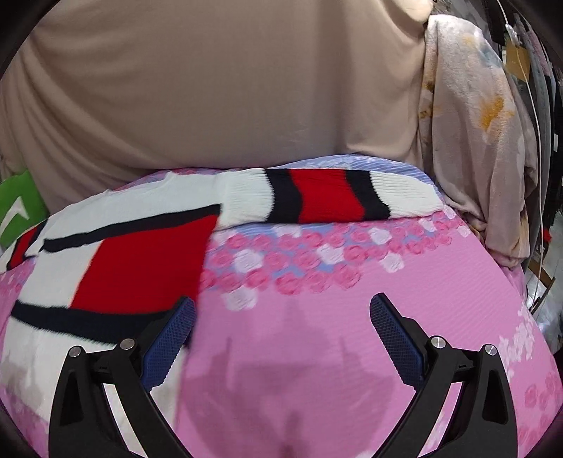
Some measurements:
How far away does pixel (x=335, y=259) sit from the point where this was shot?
0.275 m.
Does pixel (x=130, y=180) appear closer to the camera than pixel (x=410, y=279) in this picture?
No.
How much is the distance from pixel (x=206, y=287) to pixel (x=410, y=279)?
0.259 m.
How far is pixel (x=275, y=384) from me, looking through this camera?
0.170 m.
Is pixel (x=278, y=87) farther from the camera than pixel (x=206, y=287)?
Yes.
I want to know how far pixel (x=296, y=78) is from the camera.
0.380 m.
